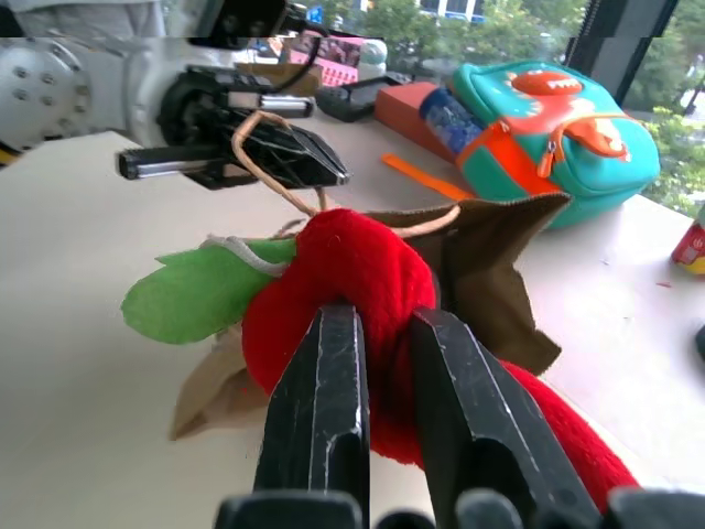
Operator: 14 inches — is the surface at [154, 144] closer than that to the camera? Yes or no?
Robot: Yes.
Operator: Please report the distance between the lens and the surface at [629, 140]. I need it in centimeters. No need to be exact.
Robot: About 50 centimeters.
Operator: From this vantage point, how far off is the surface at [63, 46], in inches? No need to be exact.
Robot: About 9 inches.
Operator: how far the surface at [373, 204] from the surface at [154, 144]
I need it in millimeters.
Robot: About 316 millimeters.
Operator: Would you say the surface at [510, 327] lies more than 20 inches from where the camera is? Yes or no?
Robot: No.
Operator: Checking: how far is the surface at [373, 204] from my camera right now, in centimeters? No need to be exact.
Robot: About 53 centimeters.
